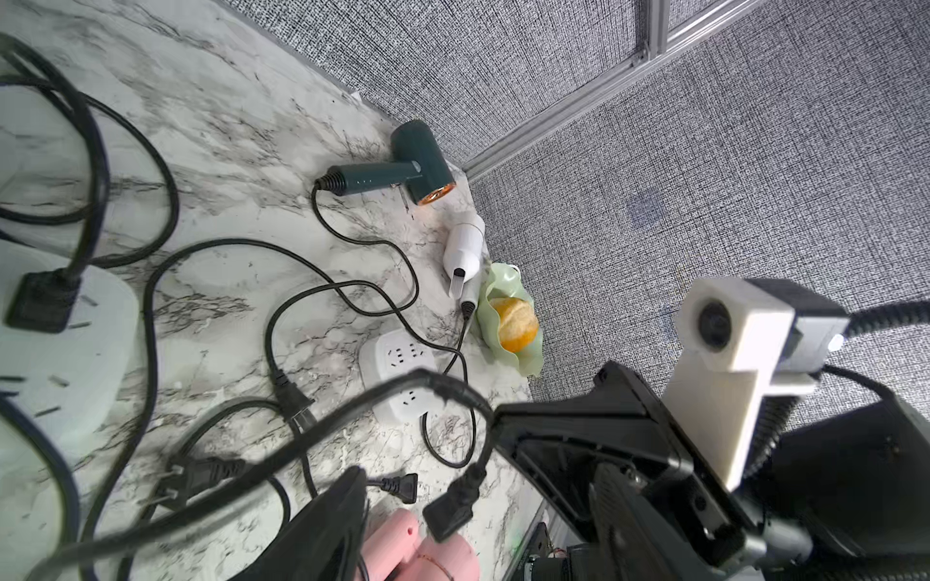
Input: Please state whether the black plug located at [402, 485] is down or up from the white power strip located at [392, 354] in the image frame.
Output: Down.
Input: Should the robot shift its gripper right or left to close the space between the gripper and the white power strip located at [392, 354]?
Output: Left.
Input: Does the gripper overshoot the white power strip located at [392, 354] with its fingertips when it advances 55 centimeters in its pointing direction? Reply YES or NO.
Output: YES.
